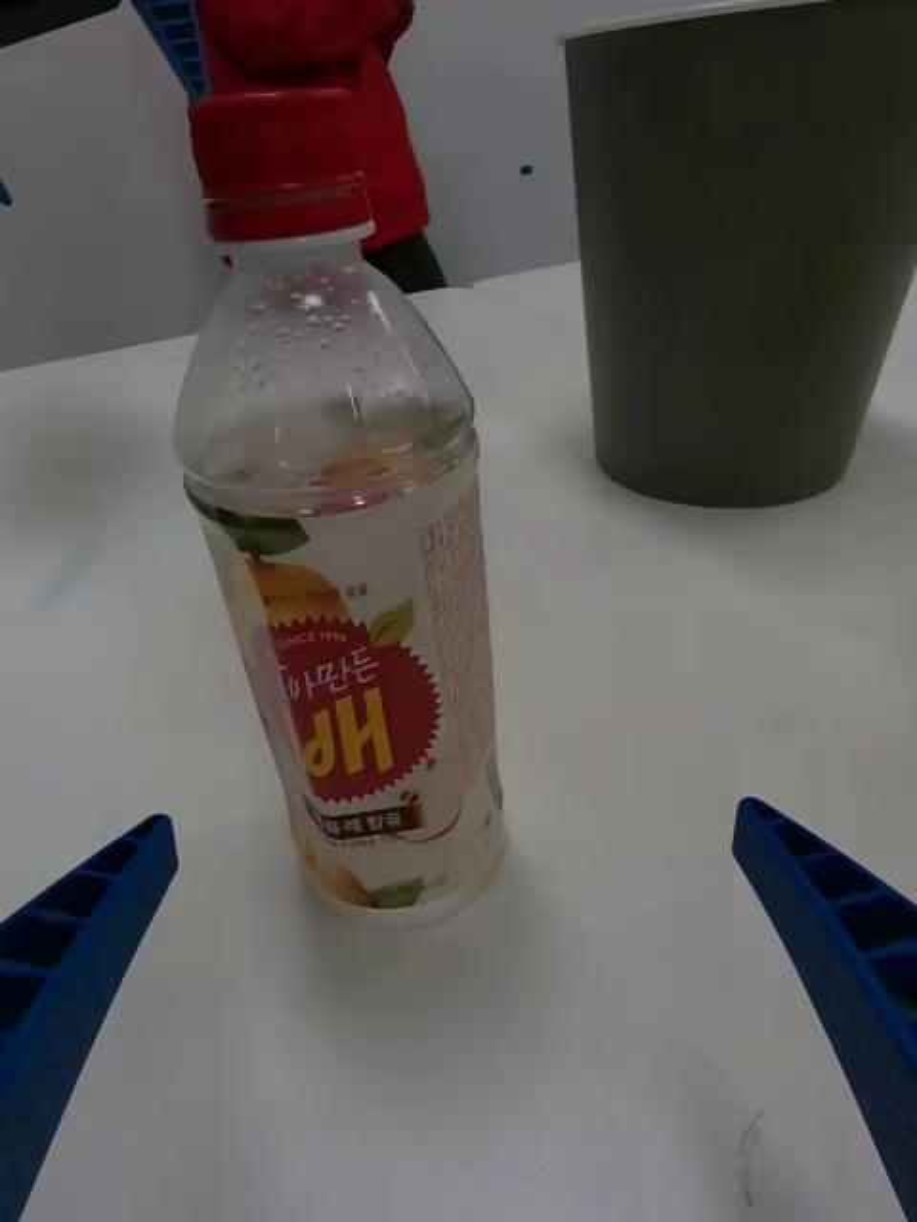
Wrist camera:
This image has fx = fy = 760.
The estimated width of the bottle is 6.1 cm.
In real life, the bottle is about 20.0 cm long.
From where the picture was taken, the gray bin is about 33.6 cm away.
